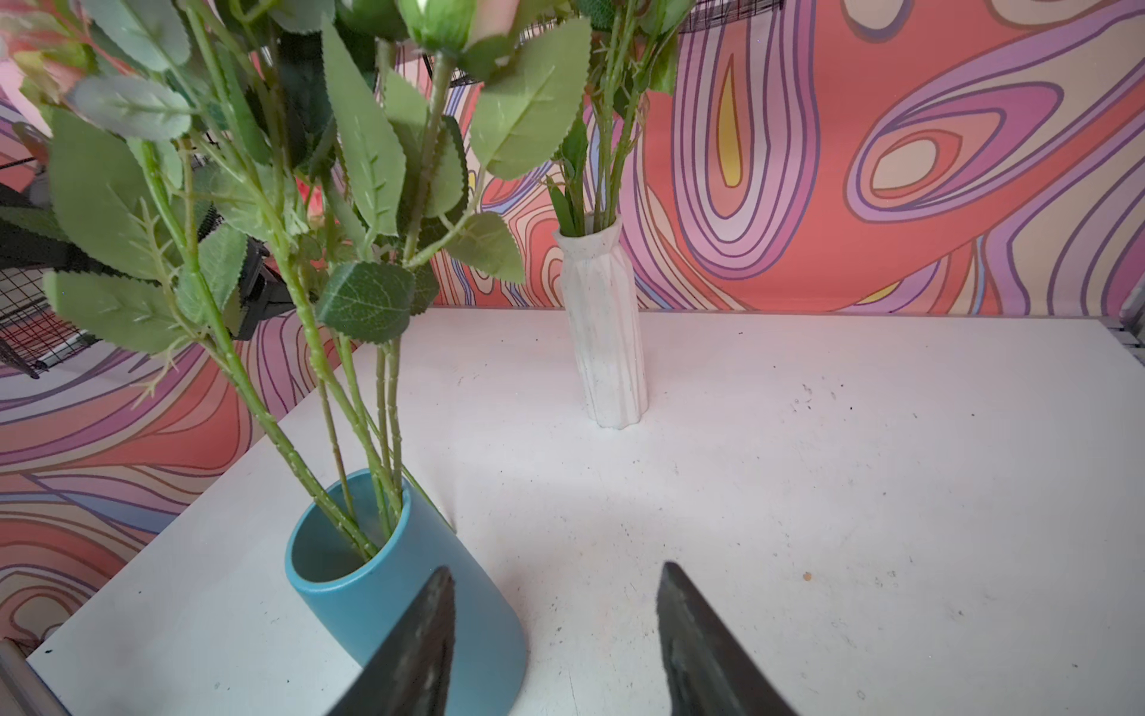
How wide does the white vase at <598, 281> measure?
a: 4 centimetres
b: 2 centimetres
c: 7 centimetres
c: 7 centimetres
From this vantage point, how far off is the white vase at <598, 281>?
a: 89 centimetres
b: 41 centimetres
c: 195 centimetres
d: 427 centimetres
b: 41 centimetres
